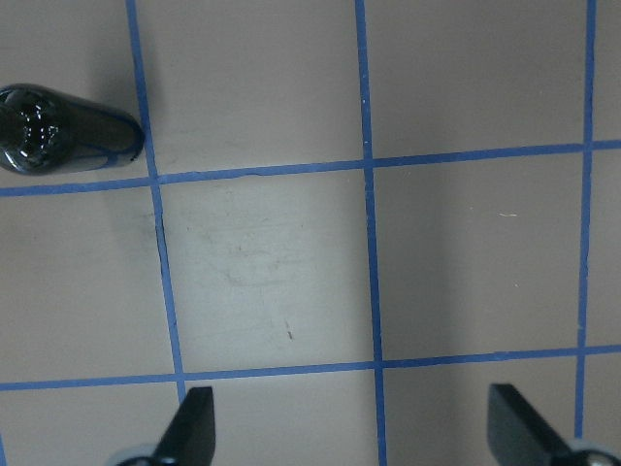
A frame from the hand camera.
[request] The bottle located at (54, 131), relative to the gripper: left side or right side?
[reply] Left
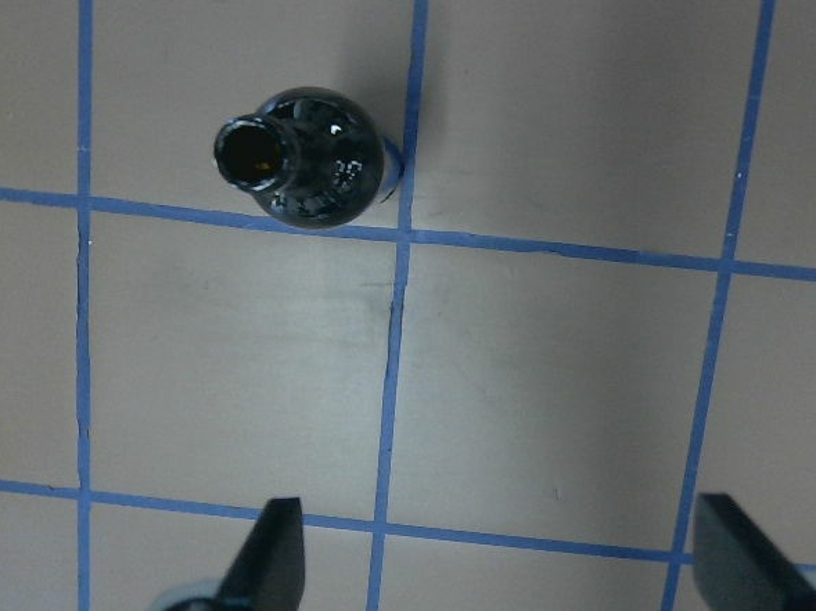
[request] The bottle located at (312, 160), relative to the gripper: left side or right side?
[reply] Left
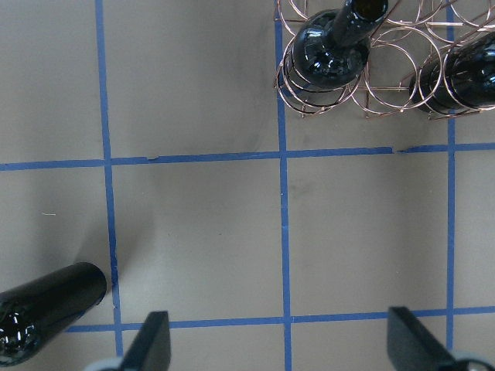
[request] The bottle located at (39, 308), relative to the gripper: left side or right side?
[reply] Left
